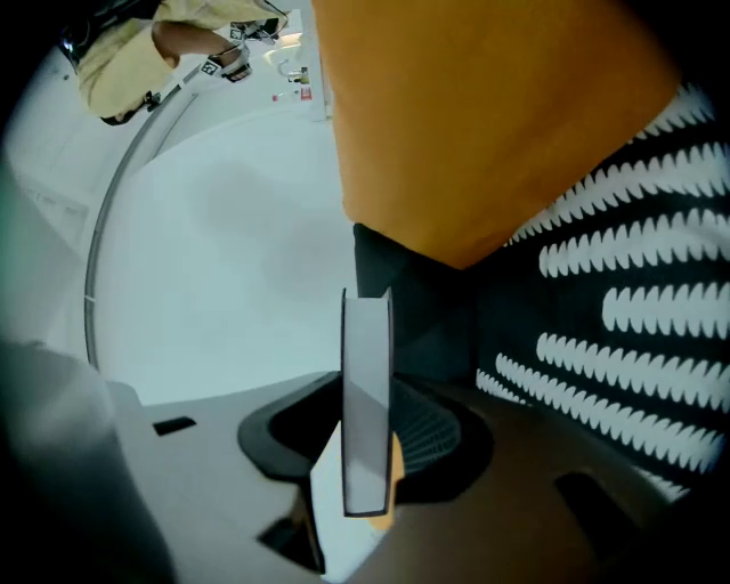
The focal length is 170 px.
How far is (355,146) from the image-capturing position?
161mm

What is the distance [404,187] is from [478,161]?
0.087m

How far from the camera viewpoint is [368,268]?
0.425m

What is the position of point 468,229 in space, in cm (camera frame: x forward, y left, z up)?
(20.2, -13.6, 7.5)

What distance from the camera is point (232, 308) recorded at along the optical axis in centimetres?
46.1

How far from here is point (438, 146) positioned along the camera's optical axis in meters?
0.120

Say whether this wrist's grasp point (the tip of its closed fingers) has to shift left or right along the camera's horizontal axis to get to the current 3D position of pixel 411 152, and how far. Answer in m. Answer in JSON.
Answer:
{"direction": "right", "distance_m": 0.051}

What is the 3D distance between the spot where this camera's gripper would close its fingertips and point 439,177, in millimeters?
188

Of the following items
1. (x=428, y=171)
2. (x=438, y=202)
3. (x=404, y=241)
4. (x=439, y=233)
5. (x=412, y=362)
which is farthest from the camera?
(x=412, y=362)

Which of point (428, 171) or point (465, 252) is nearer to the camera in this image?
point (428, 171)

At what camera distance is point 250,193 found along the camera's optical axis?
19.80 inches

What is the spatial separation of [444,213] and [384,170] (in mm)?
89

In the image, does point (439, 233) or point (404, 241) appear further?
point (404, 241)

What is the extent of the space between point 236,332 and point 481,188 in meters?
0.652

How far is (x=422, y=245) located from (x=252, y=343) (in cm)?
52.9

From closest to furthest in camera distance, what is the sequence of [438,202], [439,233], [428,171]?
1. [428,171]
2. [438,202]
3. [439,233]

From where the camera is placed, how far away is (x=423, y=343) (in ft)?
1.204

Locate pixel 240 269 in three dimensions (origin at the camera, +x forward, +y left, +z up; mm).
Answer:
(474, 396, 52)

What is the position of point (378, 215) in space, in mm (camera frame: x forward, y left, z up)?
(262, -21, 113)

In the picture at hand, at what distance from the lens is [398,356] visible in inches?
14.85

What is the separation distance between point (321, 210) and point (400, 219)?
0.350 meters

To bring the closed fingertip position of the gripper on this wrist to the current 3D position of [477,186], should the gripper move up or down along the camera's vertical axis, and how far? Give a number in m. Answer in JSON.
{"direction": "up", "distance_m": 0.153}

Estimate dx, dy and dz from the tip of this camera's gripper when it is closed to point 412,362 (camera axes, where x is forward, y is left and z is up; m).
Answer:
(0.262, -0.115, -0.122)

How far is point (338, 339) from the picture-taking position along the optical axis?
46.3 centimetres

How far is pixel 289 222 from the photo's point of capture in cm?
49.5

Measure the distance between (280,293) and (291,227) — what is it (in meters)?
0.206

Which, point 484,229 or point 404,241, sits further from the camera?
point 404,241
